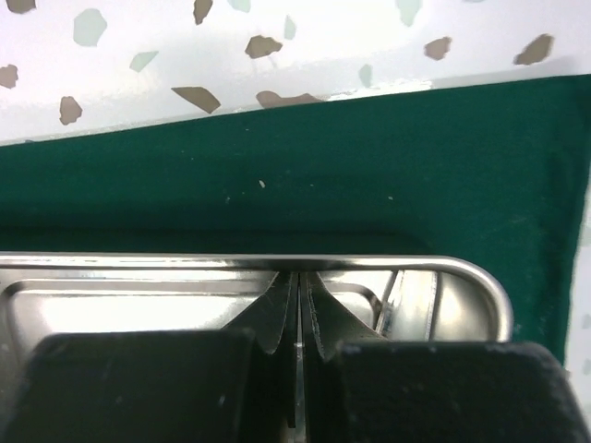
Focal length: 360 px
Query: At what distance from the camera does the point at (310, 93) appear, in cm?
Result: It's 14.2 cm away.
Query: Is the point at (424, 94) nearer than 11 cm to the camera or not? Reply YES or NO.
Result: NO
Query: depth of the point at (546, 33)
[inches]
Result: The camera is 5.4 in from the point at (546, 33).
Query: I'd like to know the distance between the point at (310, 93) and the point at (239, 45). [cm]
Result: That's roughly 3.2 cm.
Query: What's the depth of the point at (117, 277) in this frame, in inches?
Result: It's about 6.5 in away.
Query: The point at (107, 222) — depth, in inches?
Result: Maybe 6.1 in.
